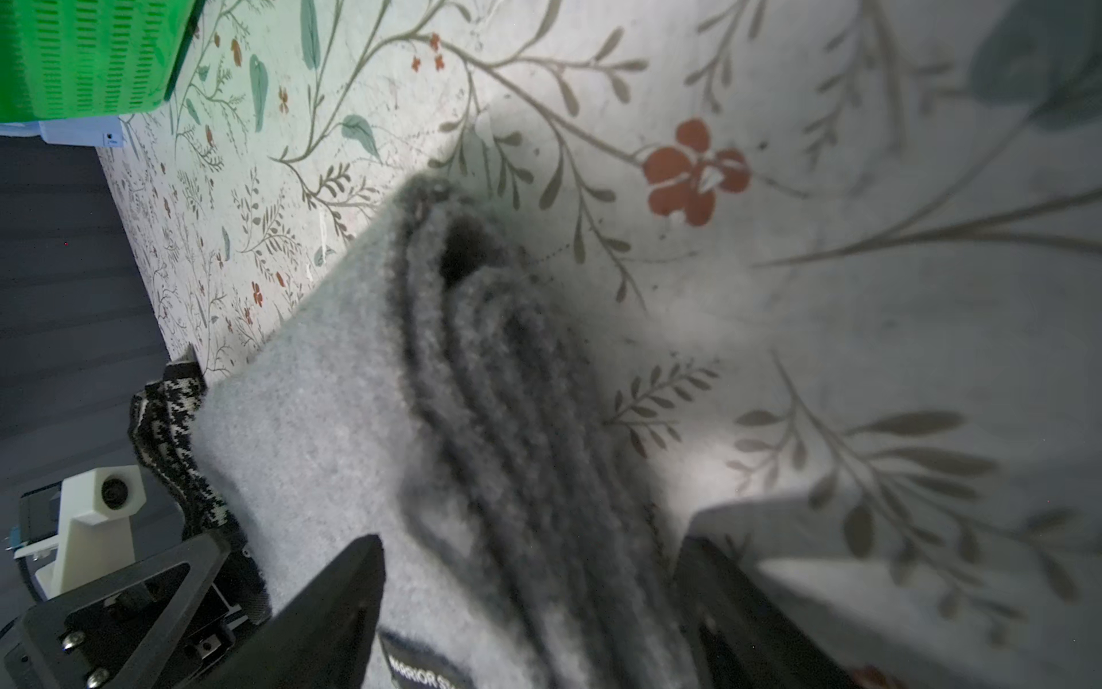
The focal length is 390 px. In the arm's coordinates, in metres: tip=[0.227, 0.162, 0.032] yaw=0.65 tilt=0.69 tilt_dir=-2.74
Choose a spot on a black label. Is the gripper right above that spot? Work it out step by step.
Black label: at (419, 666)
Going straight down, the gripper lands at: (595, 498)
Offset right in the picture ≈ -0.035 m
Offset up in the picture ≈ -0.051 m
Picture right, in the arm's axes = (cos(yaw), sin(yaw)) = (cos(0.65), sin(0.65)) = (0.796, 0.605)
Picture up, in the arm's axes = (-sin(yaw), cos(yaw)) = (-0.605, 0.796)
Move = offset right * picture right + offset up * picture up = -0.035 * (0.796, 0.605) + (-0.051) * (-0.605, 0.796) = (0.003, -0.062) m
New position = tip + move = (0.227, 0.162) + (0.003, -0.062) = (0.230, 0.100) m
Distance to move = sqrt(0.003^2 + (-0.062)^2) = 0.062 m
Lined up (within 0.02 m)? 0.062 >= 0.02, so no
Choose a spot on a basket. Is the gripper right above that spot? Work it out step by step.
Basket: at (89, 55)
Going straight down, the gripper lands at: (595, 498)
Offset right in the picture ≈ -0.279 m
Offset up in the picture ≈ 0.145 m
Picture right, in the arm's axes = (cos(yaw), sin(yaw)) = (cos(0.65), sin(0.65)) = (0.796, 0.605)
Picture up, in the arm's axes = (-sin(yaw), cos(yaw)) = (-0.605, 0.796)
Move = offset right * picture right + offset up * picture up = -0.279 * (0.796, 0.605) + 0.145 * (-0.605, 0.796) = (-0.310, -0.053) m
New position = tip + move = (0.227, 0.162) + (-0.310, -0.053) = (-0.083, 0.109) m
Distance to move = sqrt((-0.310)^2 + (-0.053)^2) = 0.314 m
Lined up (within 0.02 m)? 0.314 >= 0.02, so no
